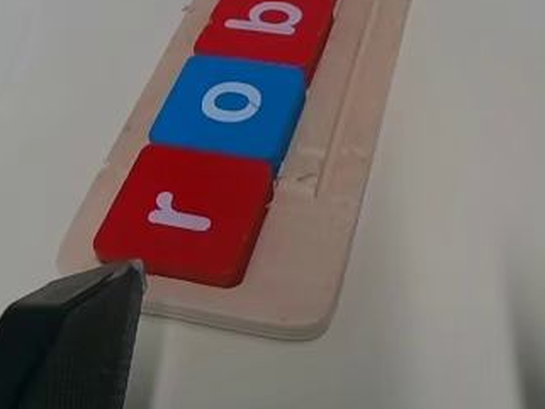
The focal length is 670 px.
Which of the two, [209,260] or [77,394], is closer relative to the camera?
[77,394]

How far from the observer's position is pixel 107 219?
0.468 ft

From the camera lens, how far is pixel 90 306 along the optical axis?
8.4 cm

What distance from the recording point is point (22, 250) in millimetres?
152

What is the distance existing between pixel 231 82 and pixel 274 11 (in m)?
0.029

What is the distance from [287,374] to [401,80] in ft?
0.279

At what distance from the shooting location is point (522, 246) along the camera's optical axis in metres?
0.141

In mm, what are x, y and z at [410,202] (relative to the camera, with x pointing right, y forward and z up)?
(31, 151, 0)

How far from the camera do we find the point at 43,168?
0.167 metres

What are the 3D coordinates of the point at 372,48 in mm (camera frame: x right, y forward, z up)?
(26, 176, 41)

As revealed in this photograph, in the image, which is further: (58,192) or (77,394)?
(58,192)

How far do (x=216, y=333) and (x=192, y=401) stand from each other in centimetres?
1.4

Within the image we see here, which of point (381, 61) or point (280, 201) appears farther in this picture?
point (381, 61)

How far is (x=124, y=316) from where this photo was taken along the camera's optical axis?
0.100 metres

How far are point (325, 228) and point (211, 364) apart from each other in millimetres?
36

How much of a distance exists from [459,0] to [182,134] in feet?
0.308

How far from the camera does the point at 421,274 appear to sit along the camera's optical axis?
140 millimetres

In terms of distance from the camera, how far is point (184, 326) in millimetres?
137

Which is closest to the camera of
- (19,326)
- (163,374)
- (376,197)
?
(19,326)

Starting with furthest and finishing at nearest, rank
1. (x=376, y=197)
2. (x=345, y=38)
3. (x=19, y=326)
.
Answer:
(x=345, y=38), (x=376, y=197), (x=19, y=326)

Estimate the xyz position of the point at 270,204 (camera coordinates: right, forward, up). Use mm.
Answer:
(0, 146, 0)

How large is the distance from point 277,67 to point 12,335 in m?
0.108

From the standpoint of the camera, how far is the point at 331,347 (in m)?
0.131
